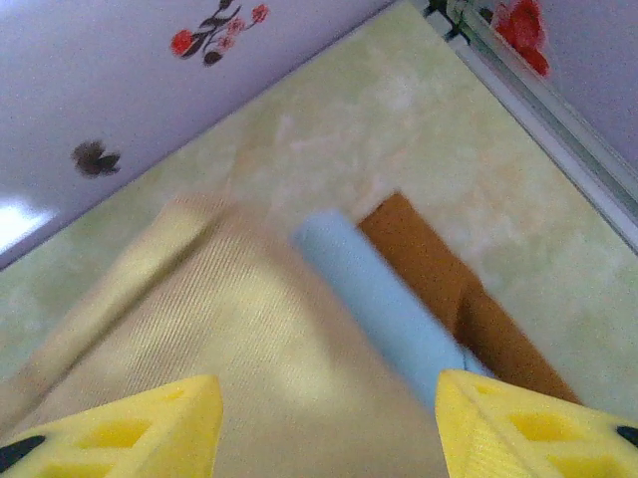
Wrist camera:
(1) In this picture, how far from the camera is the spot at pixel (214, 279) in inches? Format: JSON
Solution: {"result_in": 6.0}
(2) Give me the range from the camera to the spot at pixel (504, 269). (Unit: inches) Format: JSON
Solution: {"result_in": 9.4}
(3) From the camera's point of view, which is nearer: the spot at pixel (126, 51) or the spot at pixel (135, 318)? Format: JSON
Solution: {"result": "spot at pixel (135, 318)"}
(4) what depth is the spot at pixel (347, 195) at
(Unit: inches) Format: JSON
Solution: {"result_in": 10.7}
